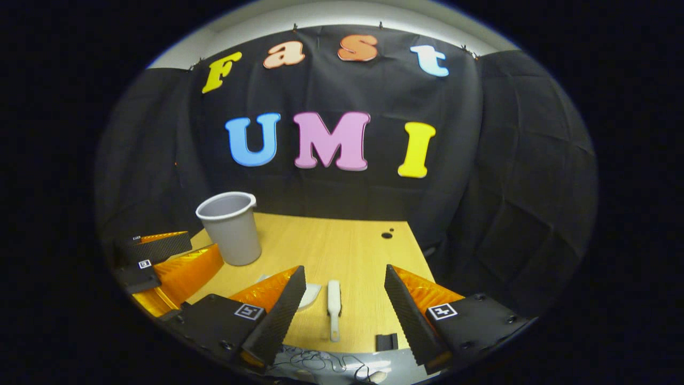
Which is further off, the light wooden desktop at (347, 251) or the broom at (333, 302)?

The light wooden desktop.

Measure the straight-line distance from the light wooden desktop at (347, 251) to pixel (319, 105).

Around 0.749 m.

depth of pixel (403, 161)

Around 0.781 m.

